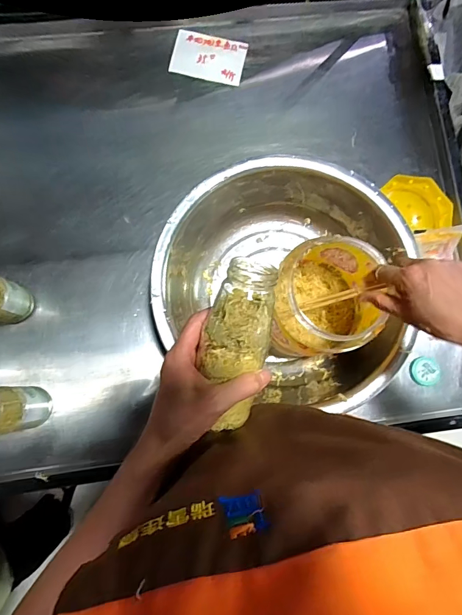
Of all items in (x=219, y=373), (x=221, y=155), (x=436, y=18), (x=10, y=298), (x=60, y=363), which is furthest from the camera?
(x=436, y=18)

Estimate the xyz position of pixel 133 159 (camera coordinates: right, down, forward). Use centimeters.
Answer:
(-17.7, -26.7, 68.5)

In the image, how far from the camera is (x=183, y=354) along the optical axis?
34.8 cm

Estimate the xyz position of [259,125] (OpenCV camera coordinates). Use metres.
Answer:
(0.052, -0.338, 0.701)

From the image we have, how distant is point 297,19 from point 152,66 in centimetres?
29.9

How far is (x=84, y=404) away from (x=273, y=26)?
77.8 centimetres

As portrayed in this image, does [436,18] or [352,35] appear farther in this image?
[436,18]

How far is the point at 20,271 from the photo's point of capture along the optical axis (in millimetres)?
635

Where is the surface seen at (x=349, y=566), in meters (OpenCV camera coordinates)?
(0.050, 0.109, 0.160)

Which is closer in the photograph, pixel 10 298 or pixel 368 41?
pixel 10 298

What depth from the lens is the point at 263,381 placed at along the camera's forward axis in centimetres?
34.0

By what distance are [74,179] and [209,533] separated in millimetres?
639

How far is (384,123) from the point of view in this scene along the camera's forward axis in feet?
2.349

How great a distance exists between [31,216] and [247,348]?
504 mm

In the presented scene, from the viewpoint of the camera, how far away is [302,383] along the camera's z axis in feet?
2.085

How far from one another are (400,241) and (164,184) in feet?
1.365

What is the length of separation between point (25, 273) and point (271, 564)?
2.024 ft

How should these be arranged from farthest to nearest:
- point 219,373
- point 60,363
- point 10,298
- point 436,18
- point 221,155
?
point 436,18, point 221,155, point 60,363, point 10,298, point 219,373

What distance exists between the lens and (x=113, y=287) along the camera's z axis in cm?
65.7

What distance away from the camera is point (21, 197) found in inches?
25.32

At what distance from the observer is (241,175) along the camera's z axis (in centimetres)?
58.7

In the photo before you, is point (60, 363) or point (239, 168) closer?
point (239, 168)

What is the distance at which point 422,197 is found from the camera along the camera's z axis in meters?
0.673
